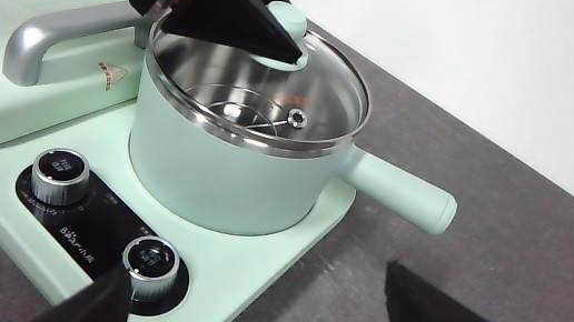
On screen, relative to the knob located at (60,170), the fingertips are lower.
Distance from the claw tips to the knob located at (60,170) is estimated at 9.0 inches.
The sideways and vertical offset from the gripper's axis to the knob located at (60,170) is 4.9 inches left and 1.8 inches down.
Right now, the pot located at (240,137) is 6.8 inches from the gripper tips.
